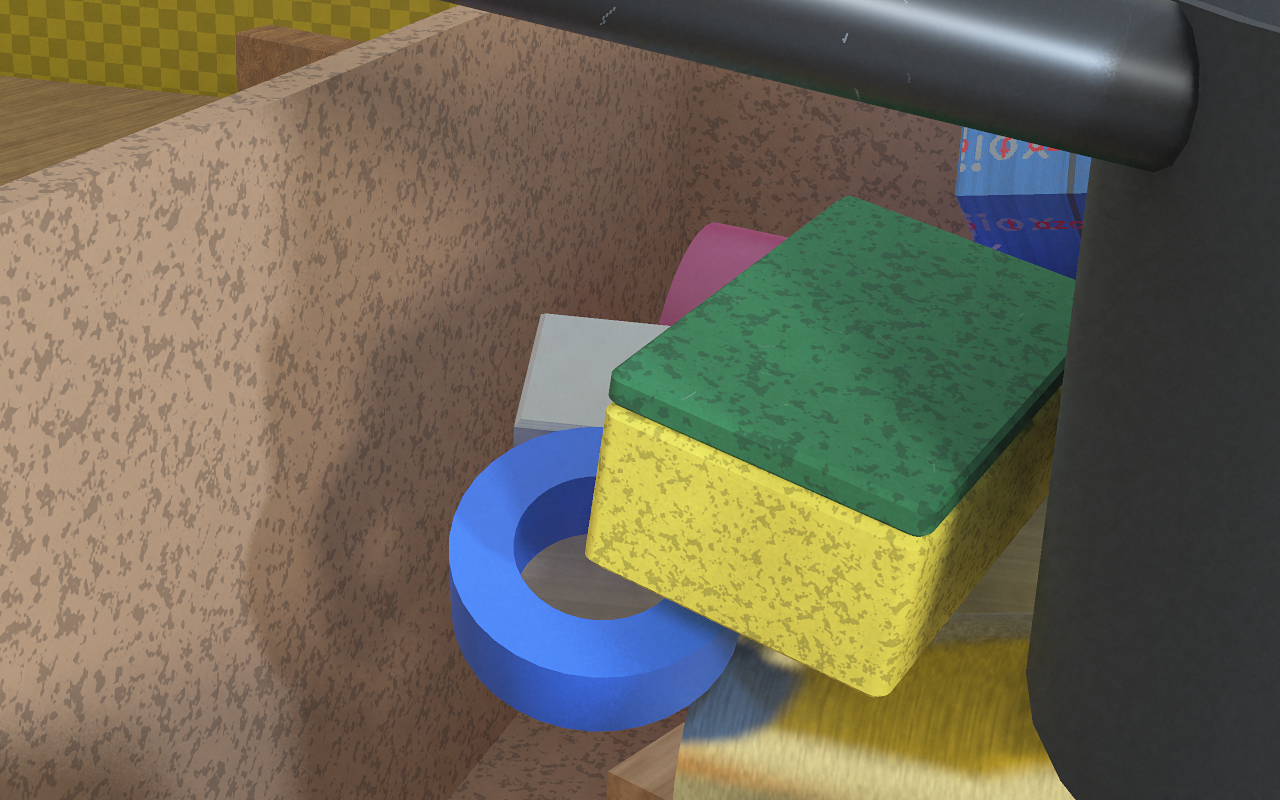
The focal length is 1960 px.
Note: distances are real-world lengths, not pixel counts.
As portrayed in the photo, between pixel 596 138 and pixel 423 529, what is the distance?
136 millimetres

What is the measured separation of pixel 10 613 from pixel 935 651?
16.2cm

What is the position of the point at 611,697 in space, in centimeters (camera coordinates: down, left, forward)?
(5.3, 0.5, 34.8)

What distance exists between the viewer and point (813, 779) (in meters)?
0.349

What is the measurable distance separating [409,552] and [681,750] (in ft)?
0.483

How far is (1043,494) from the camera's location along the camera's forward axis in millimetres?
366

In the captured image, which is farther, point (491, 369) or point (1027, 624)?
point (491, 369)

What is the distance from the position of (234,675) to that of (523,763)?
0.549ft

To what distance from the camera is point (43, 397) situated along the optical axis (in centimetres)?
33.1

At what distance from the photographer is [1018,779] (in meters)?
0.334

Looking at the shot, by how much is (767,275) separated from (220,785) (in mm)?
166

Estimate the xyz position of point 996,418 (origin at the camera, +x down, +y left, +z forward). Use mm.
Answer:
(3, -58, 319)

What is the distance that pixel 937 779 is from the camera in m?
0.339

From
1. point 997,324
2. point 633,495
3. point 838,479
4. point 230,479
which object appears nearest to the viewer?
point 838,479

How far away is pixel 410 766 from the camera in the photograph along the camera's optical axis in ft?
1.693

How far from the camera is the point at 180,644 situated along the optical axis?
38.9cm

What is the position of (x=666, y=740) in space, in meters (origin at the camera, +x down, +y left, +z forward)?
(0.089, -0.007, 0.512)

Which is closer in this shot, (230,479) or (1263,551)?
(1263,551)

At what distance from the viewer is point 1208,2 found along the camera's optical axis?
33.0cm

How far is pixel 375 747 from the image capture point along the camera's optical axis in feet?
1.613

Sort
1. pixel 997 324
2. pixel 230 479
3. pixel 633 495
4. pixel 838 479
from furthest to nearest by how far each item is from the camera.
pixel 230 479 > pixel 997 324 > pixel 633 495 > pixel 838 479

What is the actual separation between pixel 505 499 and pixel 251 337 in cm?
6.8
